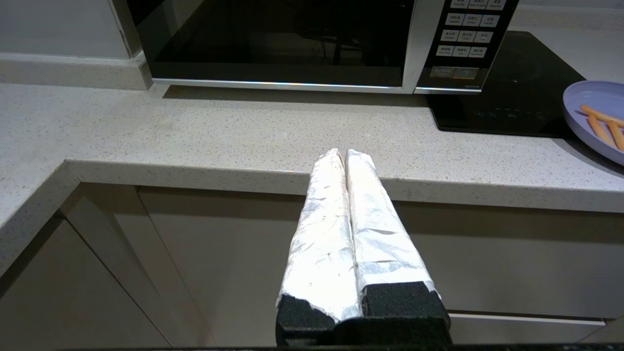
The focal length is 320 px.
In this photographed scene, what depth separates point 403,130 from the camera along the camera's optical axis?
42.5cm

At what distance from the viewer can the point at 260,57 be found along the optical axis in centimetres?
45.4

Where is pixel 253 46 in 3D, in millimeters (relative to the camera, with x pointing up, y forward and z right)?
(187, 443, -85)

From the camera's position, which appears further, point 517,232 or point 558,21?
point 558,21

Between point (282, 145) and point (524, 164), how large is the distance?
0.987ft

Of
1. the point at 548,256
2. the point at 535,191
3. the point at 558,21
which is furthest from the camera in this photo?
the point at 558,21

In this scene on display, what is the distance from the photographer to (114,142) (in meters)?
0.418

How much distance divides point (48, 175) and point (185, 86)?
8.84 inches

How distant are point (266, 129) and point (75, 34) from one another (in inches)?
13.50

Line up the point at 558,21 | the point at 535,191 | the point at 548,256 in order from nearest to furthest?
the point at 535,191, the point at 548,256, the point at 558,21

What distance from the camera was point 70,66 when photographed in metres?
0.497

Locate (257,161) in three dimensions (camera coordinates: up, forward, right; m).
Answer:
(0.023, 0.390, -0.069)

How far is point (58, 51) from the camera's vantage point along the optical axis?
1.652 feet

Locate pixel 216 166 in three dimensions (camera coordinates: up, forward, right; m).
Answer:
(0.016, 0.386, -0.118)

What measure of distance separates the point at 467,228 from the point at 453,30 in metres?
0.260

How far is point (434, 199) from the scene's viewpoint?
384 millimetres

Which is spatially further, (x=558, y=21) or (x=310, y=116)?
(x=558, y=21)

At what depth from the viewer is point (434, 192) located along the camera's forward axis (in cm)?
37.8

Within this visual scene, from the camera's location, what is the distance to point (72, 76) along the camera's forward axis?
0.509 m

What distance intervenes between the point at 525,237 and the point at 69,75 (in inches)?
28.90

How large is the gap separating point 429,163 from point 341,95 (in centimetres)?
17.9

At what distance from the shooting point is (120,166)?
1.310 feet

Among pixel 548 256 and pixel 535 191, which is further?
pixel 548 256
